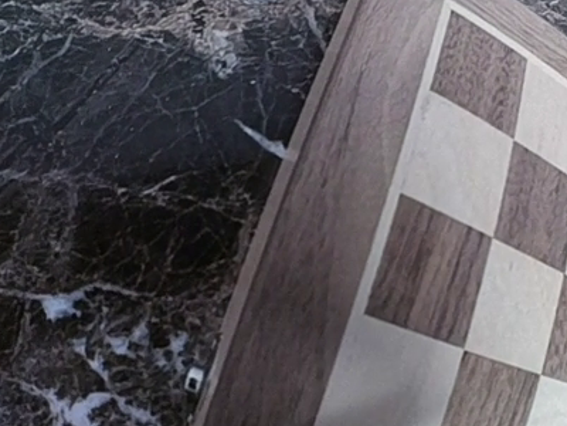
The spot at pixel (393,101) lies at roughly 0.119 m from the camera.
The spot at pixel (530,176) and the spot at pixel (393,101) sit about 0.048 m from each other.
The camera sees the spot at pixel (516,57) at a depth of 0.134 m.
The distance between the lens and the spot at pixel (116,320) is 0.117 m.
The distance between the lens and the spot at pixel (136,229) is 0.122 m.
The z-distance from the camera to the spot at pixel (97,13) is 0.128 m.
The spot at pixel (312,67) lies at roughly 0.142 m from the camera.
